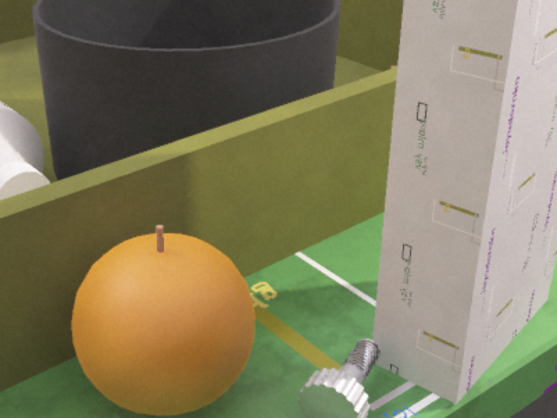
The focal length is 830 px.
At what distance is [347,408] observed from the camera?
300 millimetres

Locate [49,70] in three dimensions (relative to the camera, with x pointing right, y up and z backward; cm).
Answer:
(-11.9, 7.2, -42.3)

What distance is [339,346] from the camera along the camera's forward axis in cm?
35.6

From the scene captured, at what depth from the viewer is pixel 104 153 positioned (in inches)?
16.50

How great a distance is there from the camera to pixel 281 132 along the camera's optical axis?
37.5cm

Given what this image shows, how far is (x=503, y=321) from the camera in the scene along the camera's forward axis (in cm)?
34.4

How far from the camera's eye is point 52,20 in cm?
47.1

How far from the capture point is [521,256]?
33.6cm

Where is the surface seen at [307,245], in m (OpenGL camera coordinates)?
(0.014, -0.018, -0.420)

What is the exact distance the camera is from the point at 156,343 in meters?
0.28

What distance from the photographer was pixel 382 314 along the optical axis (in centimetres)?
33.3
